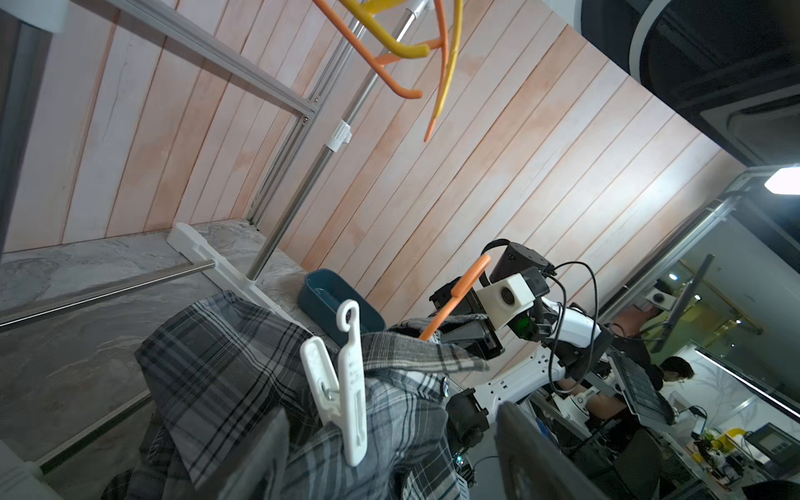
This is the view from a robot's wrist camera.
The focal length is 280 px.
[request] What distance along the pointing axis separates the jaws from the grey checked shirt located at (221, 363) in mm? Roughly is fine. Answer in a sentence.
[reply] The along-axis distance from the fingertips to the grey checked shirt works out to 125 millimeters.
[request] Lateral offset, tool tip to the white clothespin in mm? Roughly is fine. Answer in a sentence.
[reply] Relative to the jaws, the side-to-side position of the white clothespin is 25 millimeters left.
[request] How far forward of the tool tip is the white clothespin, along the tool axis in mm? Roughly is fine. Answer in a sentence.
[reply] In the pointing direction, the distance still to close between the jaws and the white clothespin is 29 millimeters.
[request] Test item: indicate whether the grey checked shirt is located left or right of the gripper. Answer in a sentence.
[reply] Relative to my fingers, the grey checked shirt is on my left.
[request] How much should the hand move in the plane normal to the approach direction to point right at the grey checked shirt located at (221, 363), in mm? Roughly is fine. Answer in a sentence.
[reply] The sideways and vertical offset from the gripper's axis to the grey checked shirt located at (221, 363) is 157 millimeters left and 110 millimeters down.
